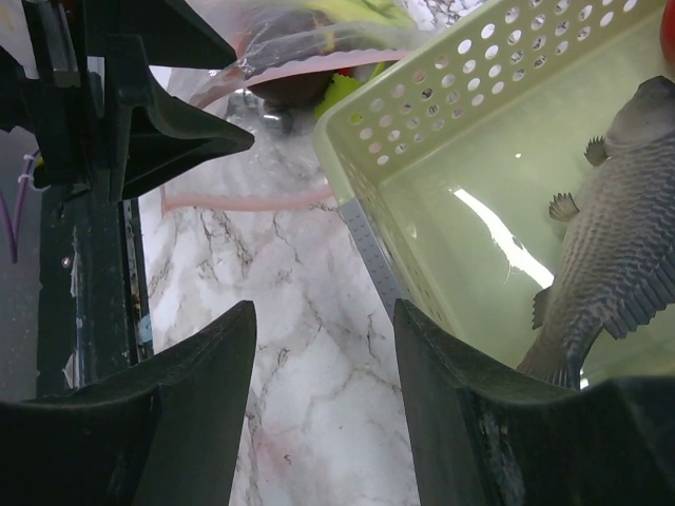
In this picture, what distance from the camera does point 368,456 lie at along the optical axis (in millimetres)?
257

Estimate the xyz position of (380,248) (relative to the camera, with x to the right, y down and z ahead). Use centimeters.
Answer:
(2.0, -0.3, 20.5)

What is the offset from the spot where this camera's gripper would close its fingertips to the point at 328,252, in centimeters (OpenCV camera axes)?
(-0.3, -2.2, 16.9)

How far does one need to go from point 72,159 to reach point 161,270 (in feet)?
0.78

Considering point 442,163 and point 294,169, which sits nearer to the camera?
point 442,163

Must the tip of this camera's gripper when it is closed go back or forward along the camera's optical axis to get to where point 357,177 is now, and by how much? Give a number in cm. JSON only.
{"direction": "forward", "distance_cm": 10.8}

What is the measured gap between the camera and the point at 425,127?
28.2 centimetres

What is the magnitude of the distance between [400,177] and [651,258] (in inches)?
6.58

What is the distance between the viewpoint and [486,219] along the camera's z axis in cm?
27.0

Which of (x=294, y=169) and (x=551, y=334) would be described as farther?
(x=294, y=169)

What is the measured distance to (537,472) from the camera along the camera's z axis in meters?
0.05

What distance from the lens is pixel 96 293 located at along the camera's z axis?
424 millimetres

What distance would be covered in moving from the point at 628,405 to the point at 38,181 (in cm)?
66.4

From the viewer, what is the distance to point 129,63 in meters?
0.12

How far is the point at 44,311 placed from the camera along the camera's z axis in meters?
0.45

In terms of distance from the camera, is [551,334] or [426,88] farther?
[426,88]

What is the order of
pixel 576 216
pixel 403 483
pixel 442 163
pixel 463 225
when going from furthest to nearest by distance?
pixel 442 163 > pixel 463 225 > pixel 403 483 > pixel 576 216

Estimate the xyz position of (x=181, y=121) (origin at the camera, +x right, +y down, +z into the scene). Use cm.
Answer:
(-6.5, -5.5, 16.9)

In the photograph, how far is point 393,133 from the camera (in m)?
0.28

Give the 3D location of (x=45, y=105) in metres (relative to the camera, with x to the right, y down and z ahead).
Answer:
(-0.096, -0.049, 0.134)

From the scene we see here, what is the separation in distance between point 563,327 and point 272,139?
0.956 feet

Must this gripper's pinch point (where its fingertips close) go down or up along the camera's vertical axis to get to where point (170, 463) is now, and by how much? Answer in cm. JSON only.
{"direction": "down", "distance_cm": 1.7}

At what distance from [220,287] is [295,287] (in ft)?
0.24

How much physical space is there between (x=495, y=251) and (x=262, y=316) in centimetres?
17.9

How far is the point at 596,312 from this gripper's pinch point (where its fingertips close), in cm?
12.6

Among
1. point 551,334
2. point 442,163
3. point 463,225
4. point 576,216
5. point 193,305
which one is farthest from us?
point 193,305

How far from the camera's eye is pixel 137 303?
39.9 centimetres
